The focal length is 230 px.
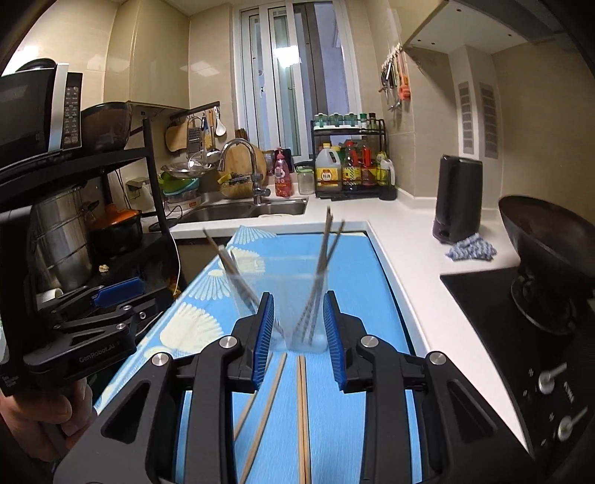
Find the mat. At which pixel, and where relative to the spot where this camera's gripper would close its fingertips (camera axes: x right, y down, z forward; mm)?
(357, 283), offset (143, 58, 396)

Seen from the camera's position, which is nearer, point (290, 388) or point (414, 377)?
point (414, 377)

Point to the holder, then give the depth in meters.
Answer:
(294, 309), 0.326 meters

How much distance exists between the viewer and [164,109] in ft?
3.445

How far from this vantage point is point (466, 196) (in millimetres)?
474

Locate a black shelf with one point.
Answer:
(74,179)

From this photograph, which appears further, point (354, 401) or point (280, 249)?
point (280, 249)

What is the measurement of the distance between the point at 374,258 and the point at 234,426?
0.543 m

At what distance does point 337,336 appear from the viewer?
0.085 m

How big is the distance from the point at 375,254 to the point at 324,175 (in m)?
0.612

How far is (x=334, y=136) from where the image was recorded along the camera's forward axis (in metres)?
1.167

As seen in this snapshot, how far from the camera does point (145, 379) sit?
0.053 metres

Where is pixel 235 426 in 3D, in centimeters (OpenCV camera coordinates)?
(-8.2, 24.5, 22.6)

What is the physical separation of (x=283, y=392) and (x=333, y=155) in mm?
1087

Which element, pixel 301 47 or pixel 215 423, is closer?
pixel 215 423

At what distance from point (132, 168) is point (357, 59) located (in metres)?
1.449

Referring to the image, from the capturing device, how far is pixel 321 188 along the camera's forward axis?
115.7 centimetres

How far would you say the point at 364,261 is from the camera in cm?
62.1

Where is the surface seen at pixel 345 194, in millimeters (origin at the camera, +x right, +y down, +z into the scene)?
(245, -248, 1128)

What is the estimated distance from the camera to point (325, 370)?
1.034ft
